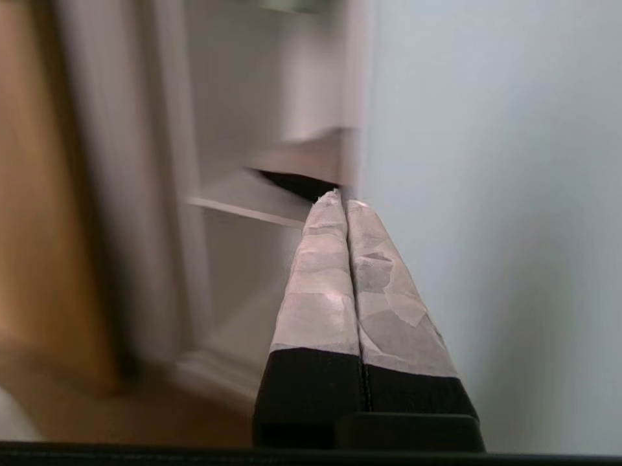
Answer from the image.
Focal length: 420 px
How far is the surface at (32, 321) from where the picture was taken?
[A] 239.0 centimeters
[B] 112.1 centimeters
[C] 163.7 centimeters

B

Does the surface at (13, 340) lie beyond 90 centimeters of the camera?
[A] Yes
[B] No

A

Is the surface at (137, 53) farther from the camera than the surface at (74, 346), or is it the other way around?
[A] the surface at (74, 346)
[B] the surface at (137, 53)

A

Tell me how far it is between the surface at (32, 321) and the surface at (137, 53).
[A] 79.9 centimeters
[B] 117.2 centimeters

A

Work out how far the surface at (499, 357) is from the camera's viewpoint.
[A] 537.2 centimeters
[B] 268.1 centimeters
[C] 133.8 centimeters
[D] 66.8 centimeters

D

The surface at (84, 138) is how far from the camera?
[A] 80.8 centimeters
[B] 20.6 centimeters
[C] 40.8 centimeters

A

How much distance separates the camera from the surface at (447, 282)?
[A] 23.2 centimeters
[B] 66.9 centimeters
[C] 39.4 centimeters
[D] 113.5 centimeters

B

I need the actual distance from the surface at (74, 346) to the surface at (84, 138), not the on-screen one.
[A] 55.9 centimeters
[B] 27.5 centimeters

A

